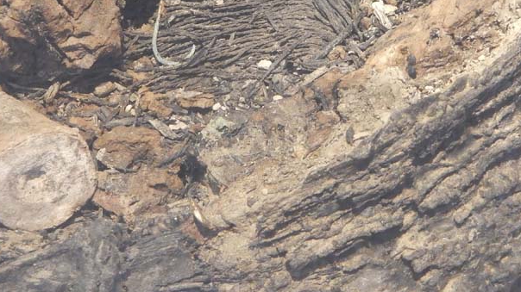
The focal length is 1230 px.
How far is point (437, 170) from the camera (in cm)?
64.8
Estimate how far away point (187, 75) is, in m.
0.690
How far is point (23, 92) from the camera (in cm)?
69.3
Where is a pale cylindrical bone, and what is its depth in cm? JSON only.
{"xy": [28, 163], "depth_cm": 64.6}
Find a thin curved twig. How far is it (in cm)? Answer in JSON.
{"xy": [155, 43], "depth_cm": 69.2}
